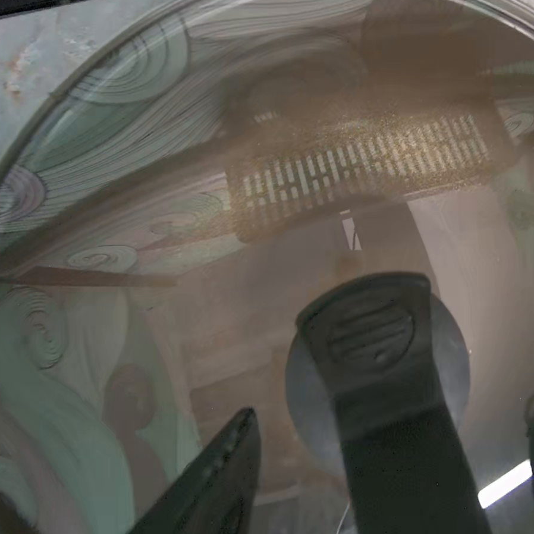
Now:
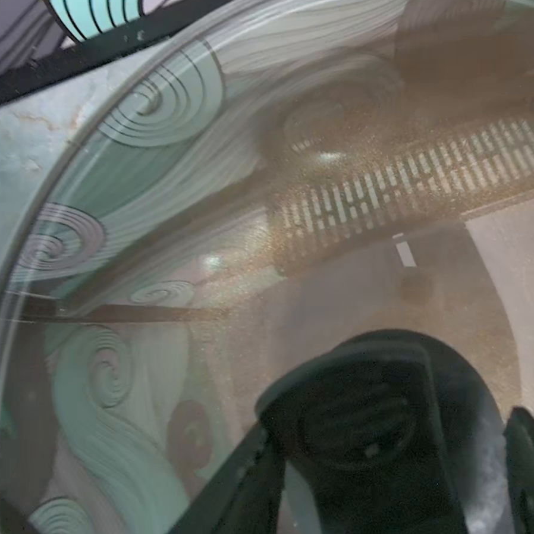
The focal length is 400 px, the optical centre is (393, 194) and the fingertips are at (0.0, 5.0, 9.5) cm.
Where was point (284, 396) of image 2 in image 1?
[321, 308]
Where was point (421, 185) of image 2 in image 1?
[378, 165]
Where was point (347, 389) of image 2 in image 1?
[369, 306]
